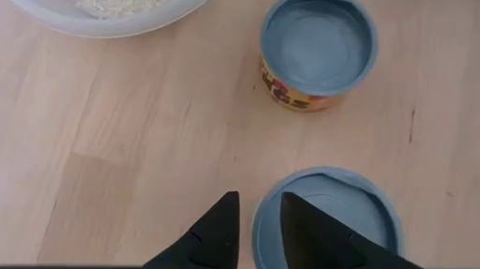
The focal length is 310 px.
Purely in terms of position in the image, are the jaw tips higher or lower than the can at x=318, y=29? Lower
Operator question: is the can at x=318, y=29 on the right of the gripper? Yep
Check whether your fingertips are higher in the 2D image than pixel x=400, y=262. Yep
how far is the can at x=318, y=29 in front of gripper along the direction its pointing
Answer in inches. 3.8
